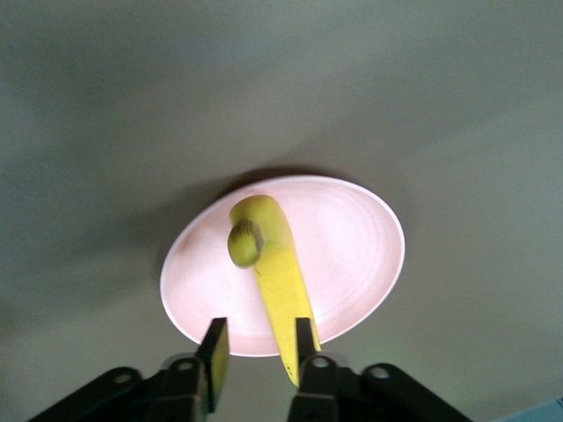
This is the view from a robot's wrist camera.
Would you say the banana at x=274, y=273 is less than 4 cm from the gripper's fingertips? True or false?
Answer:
False.
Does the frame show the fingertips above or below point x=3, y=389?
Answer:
Above.
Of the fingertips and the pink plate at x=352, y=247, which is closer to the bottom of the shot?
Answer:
The fingertips.
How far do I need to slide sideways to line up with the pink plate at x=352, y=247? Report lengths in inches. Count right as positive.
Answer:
2.7
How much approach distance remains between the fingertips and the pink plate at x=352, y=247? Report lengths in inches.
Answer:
4.8
